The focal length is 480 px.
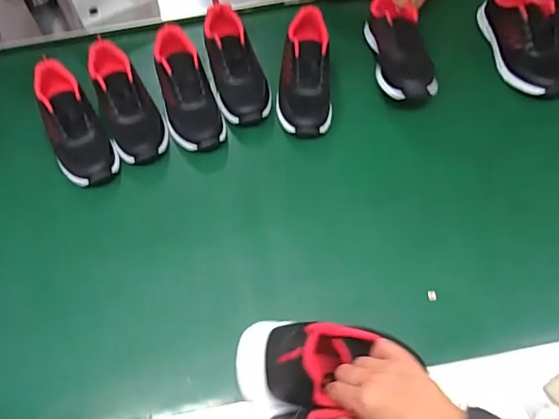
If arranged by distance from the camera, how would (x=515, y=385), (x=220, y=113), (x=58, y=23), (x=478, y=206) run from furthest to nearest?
(x=58, y=23)
(x=220, y=113)
(x=478, y=206)
(x=515, y=385)

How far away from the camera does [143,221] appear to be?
2.734 feet

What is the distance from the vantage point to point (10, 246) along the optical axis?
2.673 feet

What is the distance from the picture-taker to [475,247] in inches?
29.36

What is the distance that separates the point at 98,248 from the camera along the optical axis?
0.807 meters

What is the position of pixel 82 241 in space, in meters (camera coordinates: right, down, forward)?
(-0.339, 0.054, 0.813)

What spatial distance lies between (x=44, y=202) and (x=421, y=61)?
2.340 feet

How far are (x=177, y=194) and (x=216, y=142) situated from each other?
0.114 metres

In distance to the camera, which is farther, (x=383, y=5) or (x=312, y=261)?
(x=383, y=5)

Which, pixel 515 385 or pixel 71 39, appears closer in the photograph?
pixel 515 385

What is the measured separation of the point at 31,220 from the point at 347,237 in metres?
0.550

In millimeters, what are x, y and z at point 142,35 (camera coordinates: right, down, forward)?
(-318, -402, 1101)

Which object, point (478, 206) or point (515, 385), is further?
point (478, 206)

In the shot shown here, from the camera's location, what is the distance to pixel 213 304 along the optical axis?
2.445ft

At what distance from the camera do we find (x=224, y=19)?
3.101 ft

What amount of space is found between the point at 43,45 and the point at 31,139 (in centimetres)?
31.4

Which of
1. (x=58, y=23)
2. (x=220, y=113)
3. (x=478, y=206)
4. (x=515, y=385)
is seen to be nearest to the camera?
(x=515, y=385)

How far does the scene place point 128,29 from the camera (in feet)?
3.568

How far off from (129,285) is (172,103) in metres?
0.336

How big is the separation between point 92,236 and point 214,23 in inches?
18.56

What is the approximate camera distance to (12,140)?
904mm

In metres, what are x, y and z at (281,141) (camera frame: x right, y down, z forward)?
(0.001, -0.122, 0.874)

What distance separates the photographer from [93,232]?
0.823 m
